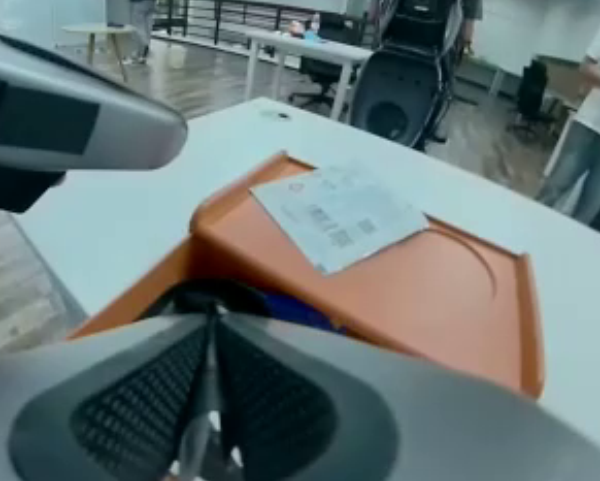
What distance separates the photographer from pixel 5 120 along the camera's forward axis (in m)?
0.055

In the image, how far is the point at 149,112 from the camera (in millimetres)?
91

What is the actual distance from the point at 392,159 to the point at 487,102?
577.8cm

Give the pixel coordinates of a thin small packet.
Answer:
(196,449)

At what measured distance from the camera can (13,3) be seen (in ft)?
8.069

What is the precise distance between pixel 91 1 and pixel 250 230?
620.4cm

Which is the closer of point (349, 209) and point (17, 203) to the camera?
point (17, 203)

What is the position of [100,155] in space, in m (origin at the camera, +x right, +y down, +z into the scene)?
(-0.065, -0.026, 0.085)

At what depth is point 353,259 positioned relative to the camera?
0.215m

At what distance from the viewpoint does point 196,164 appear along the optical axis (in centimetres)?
40.2

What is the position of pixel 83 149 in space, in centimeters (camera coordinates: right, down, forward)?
(-6.7, -2.6, 7.9)

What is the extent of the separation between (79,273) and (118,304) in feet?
0.325

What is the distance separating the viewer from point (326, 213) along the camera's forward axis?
0.240 metres

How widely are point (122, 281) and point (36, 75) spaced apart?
20.9cm

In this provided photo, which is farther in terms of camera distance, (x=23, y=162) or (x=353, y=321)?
(x=353, y=321)

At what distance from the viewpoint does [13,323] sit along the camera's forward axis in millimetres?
806

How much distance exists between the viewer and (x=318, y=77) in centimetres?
280.9

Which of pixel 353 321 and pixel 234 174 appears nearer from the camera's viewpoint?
pixel 353 321
